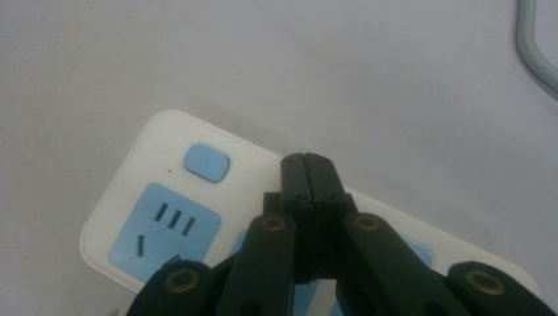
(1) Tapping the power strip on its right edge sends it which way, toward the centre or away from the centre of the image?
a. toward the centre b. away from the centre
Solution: b.
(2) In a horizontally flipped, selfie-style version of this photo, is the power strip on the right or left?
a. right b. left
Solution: a.
